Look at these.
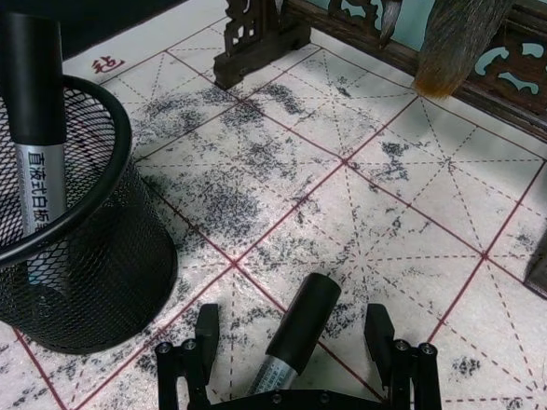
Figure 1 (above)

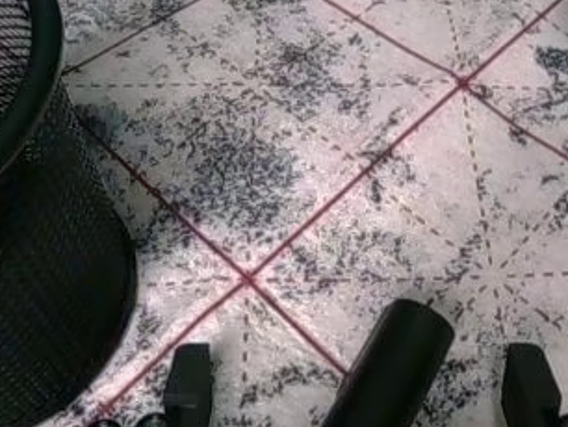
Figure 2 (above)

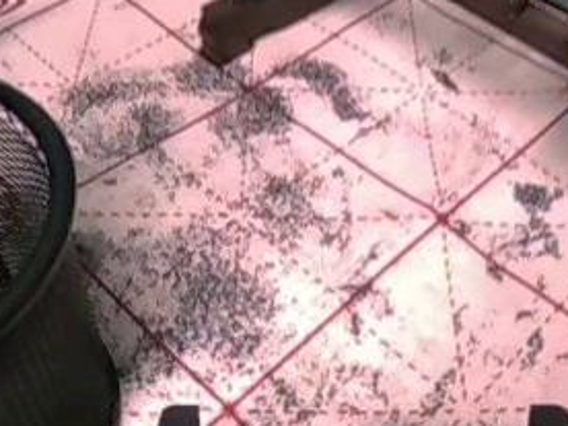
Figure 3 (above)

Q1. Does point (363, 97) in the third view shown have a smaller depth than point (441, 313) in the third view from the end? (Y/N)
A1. N.

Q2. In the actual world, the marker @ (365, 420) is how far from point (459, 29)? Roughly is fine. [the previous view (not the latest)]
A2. ~150 mm.

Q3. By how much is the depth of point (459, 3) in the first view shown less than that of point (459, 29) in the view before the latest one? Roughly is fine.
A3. 107 mm.

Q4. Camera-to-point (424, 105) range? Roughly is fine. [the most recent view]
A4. ~322 mm.

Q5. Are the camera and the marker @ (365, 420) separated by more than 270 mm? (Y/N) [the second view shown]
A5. N.

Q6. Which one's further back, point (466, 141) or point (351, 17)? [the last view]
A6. Point (351, 17).

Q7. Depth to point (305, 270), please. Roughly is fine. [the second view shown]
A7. ~212 mm.

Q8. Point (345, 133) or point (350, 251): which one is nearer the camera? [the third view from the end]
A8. Point (350, 251).

